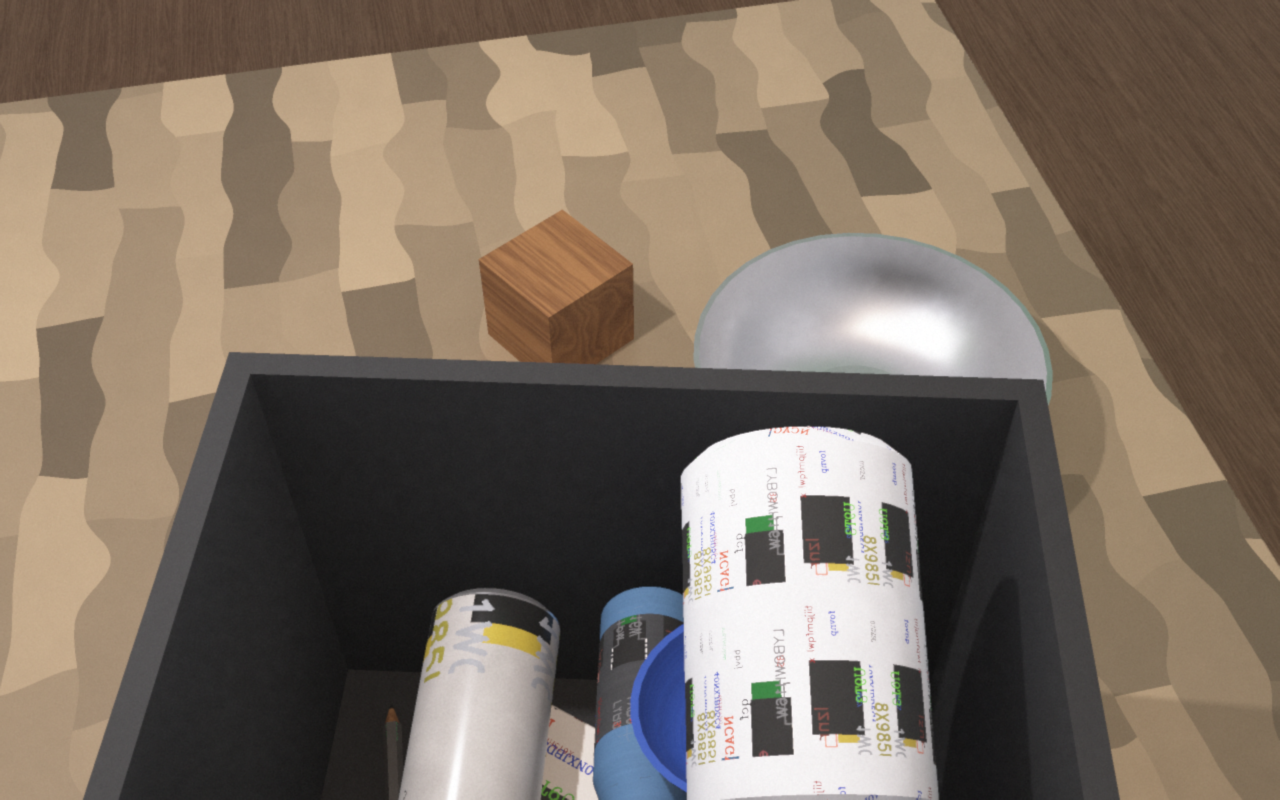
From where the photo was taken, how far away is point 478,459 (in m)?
0.54

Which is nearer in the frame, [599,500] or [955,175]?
[599,500]

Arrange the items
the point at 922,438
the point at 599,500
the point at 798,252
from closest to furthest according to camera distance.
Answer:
1. the point at 922,438
2. the point at 599,500
3. the point at 798,252

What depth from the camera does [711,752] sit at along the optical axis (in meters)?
0.42

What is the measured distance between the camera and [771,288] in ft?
2.61

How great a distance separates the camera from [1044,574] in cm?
45.5

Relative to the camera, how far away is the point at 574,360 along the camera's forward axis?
2.589ft

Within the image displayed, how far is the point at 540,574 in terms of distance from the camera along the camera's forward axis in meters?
0.60

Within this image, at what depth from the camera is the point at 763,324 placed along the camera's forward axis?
0.80 meters

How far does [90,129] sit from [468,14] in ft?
5.55

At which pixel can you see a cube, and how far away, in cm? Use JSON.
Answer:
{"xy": [558, 294], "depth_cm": 75.8}

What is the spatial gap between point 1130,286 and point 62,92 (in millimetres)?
1806

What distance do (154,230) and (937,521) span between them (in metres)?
0.56

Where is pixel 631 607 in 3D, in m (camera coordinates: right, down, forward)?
(-0.004, 0.086, 0.576)

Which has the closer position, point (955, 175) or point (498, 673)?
point (498, 673)

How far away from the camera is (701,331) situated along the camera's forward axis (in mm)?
748

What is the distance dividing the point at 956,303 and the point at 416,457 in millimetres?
373

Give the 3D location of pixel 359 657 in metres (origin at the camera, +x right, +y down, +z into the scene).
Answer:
(-0.134, 0.123, 0.666)
